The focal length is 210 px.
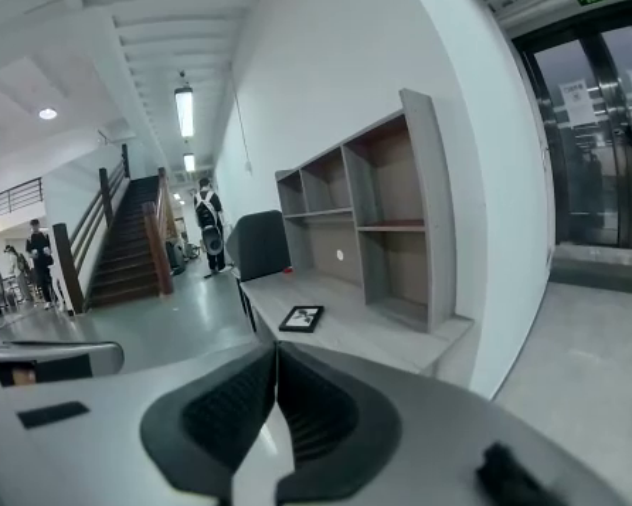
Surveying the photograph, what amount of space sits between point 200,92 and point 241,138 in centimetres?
110.7

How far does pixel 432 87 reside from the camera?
45.5cm

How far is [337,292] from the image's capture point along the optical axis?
89.6 centimetres

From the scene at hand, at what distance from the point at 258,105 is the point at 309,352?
1.858 meters

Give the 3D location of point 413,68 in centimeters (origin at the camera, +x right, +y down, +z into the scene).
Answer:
(29.7, -50.8, 47.1)

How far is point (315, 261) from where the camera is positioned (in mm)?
1289

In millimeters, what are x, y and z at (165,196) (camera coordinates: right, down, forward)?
(-2786, -1047, 3269)

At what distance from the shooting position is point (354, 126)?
2.412 ft

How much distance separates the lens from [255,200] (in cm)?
212.0

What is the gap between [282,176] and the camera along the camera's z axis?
1078mm

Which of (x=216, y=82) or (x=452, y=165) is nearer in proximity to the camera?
(x=452, y=165)

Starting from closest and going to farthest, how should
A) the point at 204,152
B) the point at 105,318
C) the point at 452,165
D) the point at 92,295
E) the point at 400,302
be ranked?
the point at 452,165 < the point at 400,302 < the point at 105,318 < the point at 92,295 < the point at 204,152

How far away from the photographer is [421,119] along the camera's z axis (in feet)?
1.476

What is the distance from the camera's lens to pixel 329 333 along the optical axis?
0.617m

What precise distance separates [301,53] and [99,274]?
3.978m

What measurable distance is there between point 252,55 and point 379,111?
4.829ft

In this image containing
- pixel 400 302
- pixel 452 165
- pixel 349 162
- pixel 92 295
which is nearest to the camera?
pixel 452 165

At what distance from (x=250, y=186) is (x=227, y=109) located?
125.0 cm

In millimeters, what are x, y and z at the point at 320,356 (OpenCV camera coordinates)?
(3, 48, 96)

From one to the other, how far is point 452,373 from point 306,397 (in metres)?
0.693

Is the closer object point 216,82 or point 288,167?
point 288,167

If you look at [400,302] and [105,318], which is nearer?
[400,302]

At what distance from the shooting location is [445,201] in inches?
20.15
